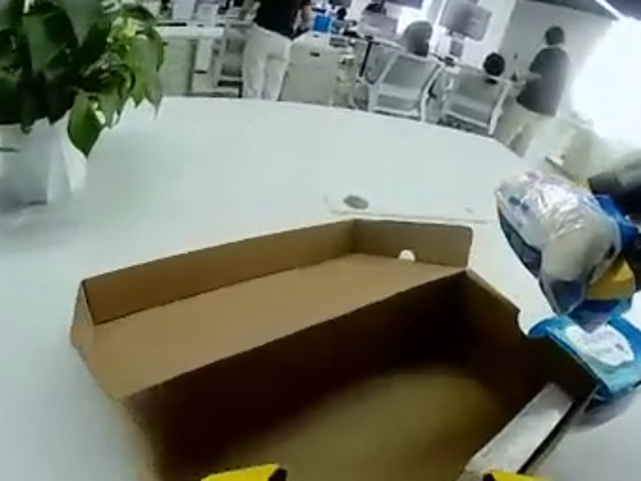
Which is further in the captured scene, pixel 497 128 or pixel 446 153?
pixel 497 128

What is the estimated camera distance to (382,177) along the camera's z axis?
704mm

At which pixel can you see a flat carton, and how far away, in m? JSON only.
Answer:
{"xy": [508, 448], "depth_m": 0.204}

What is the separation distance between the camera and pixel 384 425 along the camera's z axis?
27.7 centimetres

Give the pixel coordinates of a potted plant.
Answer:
[38, 83]

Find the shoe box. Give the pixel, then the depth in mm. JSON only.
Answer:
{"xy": [311, 384], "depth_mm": 273}

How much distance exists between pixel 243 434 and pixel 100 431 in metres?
0.112

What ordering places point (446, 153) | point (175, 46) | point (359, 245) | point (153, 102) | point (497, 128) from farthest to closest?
1. point (497, 128)
2. point (175, 46)
3. point (446, 153)
4. point (153, 102)
5. point (359, 245)

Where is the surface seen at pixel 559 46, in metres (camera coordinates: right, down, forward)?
(1.895, -1.726, 2.598)

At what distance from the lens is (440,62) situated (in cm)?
253.2

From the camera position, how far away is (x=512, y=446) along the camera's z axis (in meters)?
0.205

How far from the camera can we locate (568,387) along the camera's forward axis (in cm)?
25.0

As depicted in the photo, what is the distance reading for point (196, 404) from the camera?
21.1cm

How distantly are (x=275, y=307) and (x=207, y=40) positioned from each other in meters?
3.108

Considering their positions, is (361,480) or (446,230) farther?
(446,230)

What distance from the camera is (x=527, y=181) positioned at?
7.90 inches

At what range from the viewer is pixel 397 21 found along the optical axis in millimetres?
2974

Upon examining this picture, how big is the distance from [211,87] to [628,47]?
4583 millimetres

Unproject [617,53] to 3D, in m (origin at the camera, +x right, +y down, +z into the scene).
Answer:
(3.421, -2.458, 3.412)

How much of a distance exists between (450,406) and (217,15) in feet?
17.386
